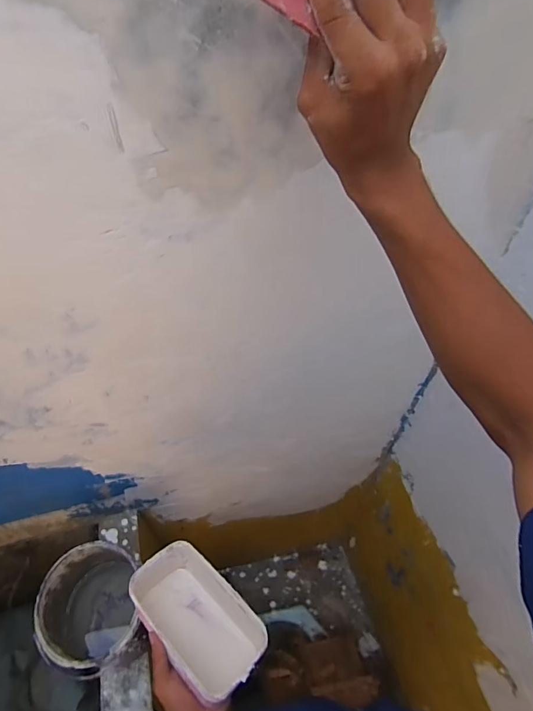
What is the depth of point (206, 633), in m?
0.504
